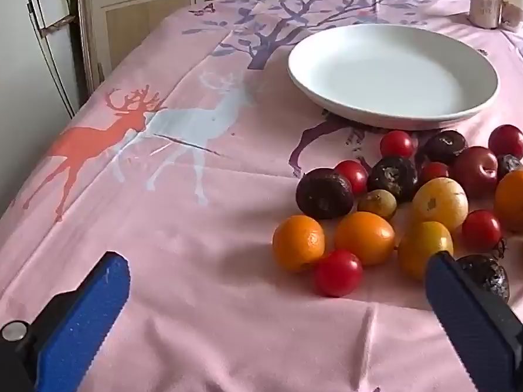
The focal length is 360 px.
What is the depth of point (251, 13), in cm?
70.3
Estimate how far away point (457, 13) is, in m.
0.65
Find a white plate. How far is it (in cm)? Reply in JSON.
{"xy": [377, 75], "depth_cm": 43.5}
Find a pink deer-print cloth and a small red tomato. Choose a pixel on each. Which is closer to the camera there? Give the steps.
Pink deer-print cloth: pixel (230, 381), depth ≈ 16.6 cm
Small red tomato: pixel (338, 273), depth ≈ 20.4 cm
Compare the depths: 16.6 < 20.4
Answer: pink deer-print cloth
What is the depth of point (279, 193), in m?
0.30
